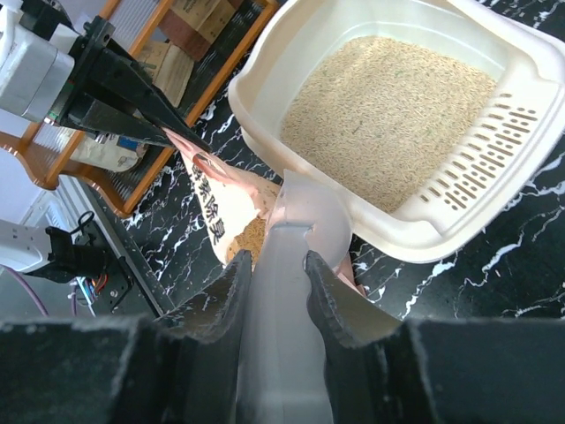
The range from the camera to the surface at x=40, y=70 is 18 centimetres.
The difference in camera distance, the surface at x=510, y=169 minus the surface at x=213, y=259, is -26 centimetres.
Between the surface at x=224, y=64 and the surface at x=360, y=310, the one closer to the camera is the surface at x=360, y=310.
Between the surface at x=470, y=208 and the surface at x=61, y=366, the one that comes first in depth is the surface at x=61, y=366.
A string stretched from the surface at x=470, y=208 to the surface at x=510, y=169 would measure 5 centimetres.
